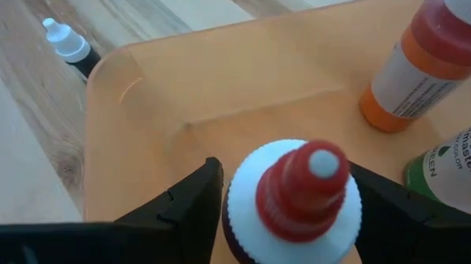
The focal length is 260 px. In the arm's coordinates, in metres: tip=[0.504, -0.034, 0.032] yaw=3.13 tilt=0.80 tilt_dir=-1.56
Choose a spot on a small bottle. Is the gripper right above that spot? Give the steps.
Small bottle: at (454, 35)
Going straight down, the gripper lands at: (274, 190)
Gap right in the picture ~ 0.066 m
Gap up in the picture ~ 0.041 m
Picture right, in the arm's axes = (cos(yaw), sin(yaw)) = (cos(3.13), sin(3.13)) = (-1.000, 0.012)
Picture up, in the arm's axes = (-sin(yaw), cos(yaw)) = (-0.012, -1.000)
Move = gap right * picture right + gap up * picture up = 0.066 * (-1.000, 0.012) + 0.041 * (-0.012, -1.000) = (-0.066, -0.040) m
Target = tip + move = (0.504, -0.034) + (-0.066, -0.040) = (0.438, -0.074) m
Length of the move = sqrt((-0.066)**2 + (-0.040)**2) = 0.077 m
Lined up (within 0.02 m)? 0.077 >= 0.02, so no
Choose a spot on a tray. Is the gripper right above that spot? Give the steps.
Tray: at (204, 93)
Going straight down, the gripper lands at: (274, 190)
Gap right in the picture ~ -0.040 m
Gap up in the picture ~ 0.052 m
Picture right, in the arm's axes = (cos(yaw), sin(yaw)) = (cos(3.13), sin(3.13)) = (-1.000, 0.012)
Picture up, in the arm's axes = (-sin(yaw), cos(yaw)) = (-0.012, -1.000)
Move = gap right * picture right + gap up * picture up = -0.040 * (-1.000, 0.012) + 0.052 * (-0.012, -1.000) = (0.039, -0.052) m
Target = tip + move = (0.504, -0.034) + (0.039, -0.052) = (0.543, -0.086) m
Length of the move = sqrt(0.039**2 + (-0.052)**2) = 0.065 m
Lined up (within 0.02 m)? 0.065 >= 0.02, so no
